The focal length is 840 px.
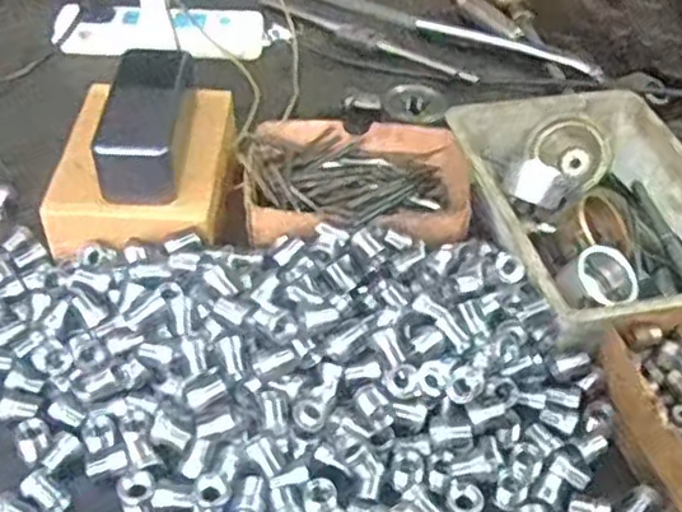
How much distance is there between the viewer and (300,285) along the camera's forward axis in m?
0.54

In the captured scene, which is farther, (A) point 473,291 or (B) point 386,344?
(A) point 473,291

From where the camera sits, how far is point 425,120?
2.481 ft

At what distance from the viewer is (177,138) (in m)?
0.64

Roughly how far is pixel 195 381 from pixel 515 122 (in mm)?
350

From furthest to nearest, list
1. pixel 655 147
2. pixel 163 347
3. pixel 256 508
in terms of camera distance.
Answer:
pixel 655 147
pixel 163 347
pixel 256 508

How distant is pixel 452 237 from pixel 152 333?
0.765 ft

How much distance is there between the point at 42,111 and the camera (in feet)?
2.50

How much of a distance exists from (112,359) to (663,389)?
0.35m

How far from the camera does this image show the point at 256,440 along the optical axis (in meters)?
0.49

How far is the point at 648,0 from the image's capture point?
36.58 inches

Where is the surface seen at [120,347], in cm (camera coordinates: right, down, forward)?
(-13.9, 5.7, 53.3)

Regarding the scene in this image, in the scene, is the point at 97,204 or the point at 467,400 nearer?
the point at 467,400

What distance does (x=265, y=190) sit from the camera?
644 mm

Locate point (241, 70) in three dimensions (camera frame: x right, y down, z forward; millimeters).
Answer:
(-100, -185, 843)

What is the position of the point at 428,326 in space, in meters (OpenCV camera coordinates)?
(0.056, 0.045, 0.532)

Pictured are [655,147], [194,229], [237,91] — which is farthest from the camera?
[237,91]

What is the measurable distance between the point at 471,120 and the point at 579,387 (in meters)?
0.25

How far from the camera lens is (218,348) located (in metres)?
0.52

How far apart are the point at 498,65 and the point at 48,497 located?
62.5 cm

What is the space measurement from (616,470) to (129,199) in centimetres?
37.9

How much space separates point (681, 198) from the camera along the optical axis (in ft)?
2.12
